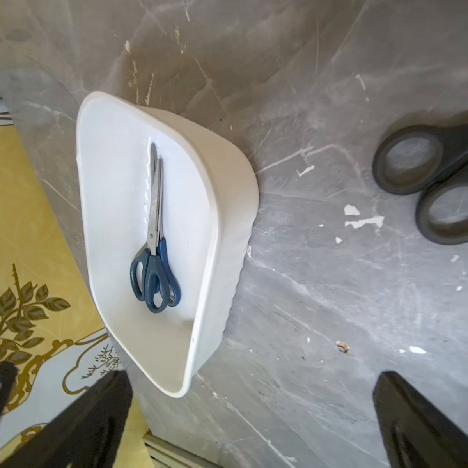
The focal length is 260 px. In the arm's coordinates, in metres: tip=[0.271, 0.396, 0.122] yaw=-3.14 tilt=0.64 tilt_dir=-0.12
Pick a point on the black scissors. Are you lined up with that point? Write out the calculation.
Black scissors: pixel (447, 178)
Where the gripper would land if lowered vertically: (347, 259)
Offset right in the image ≈ 0.043 m
Offset up in the image ≈ 0.058 m
Image right, in the arm's axes = (cos(yaw), sin(yaw)) = (cos(-3.14), sin(-3.14)) = (-1.000, -0.002)
Image up, in the arm's axes = (-sin(yaw), cos(yaw)) = (0.002, -1.000)
Move = offset right × image right + offset up × image up = 0.043 × (-1.000, -0.002) + 0.058 × (0.002, -1.000) = (-0.043, -0.058) m
Goal = tip + move = (0.271, 0.396) + (-0.043, -0.058) = (0.228, 0.338) m
Distance to move = √((-0.043)² + (-0.058)²) = 0.072 m
Lined up (within 0.02 m)? 0.072 ≥ 0.02, so no
